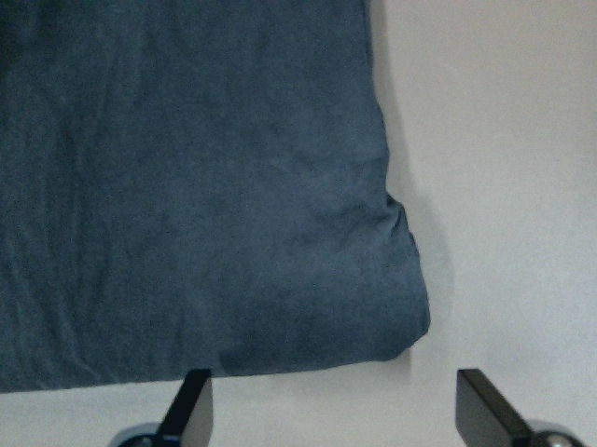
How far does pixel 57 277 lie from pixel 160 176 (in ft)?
0.21

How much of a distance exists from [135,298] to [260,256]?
0.183 feet

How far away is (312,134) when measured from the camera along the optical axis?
18.0 cm

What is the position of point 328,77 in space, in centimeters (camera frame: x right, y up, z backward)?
(1.2, 6.0, -18.0)

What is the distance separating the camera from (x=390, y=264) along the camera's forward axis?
17.5 centimetres

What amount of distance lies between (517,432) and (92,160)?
0.19m

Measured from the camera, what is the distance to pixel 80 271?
0.19 meters

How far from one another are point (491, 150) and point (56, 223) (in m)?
0.18

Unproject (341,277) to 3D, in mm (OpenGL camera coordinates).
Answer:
(17, -23, -176)

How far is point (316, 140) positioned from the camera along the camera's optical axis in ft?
0.59

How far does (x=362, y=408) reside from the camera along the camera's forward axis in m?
0.18

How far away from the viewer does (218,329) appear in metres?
0.18

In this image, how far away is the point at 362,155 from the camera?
6.89 inches

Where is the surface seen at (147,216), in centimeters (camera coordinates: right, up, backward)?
(-6.5, 0.2, -18.3)

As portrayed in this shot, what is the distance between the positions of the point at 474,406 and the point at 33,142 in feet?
0.67

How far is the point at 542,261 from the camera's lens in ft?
0.56

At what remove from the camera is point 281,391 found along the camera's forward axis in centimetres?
18.5

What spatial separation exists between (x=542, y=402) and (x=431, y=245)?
7.7cm
